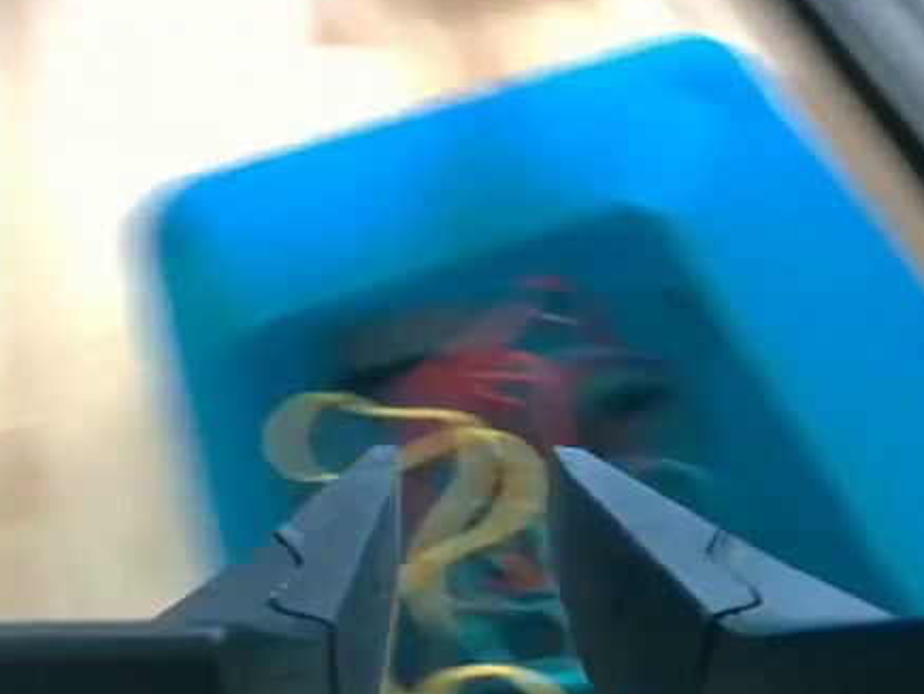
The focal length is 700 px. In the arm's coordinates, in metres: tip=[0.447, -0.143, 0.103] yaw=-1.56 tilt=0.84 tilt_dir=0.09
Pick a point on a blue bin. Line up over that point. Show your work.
Blue bin: pixel (624, 175)
Where the gripper would land: (485, 585)
Offset right in the image ~ 0.057 m
Offset up in the image ~ 0.145 m
Image right, in the arm's axes = (cos(yaw), sin(yaw)) = (cos(-1.56), sin(-1.56)) = (0.011, -1.000)
Image up, in the arm's axes = (-sin(yaw), cos(yaw)) = (1.000, 0.011)
Move = offset right * image right + offset up * image up = 0.057 * (0.011, -1.000) + 0.145 * (1.000, 0.011) = (0.146, -0.055) m
Target = tip + move = (0.447, -0.143) + (0.146, -0.055) = (0.593, -0.198) m
Length of the move = sqrt(0.146**2 + (-0.055)**2) = 0.156 m
Lined up to begin with (within 0.02 m)? 0.156 >= 0.02, so no
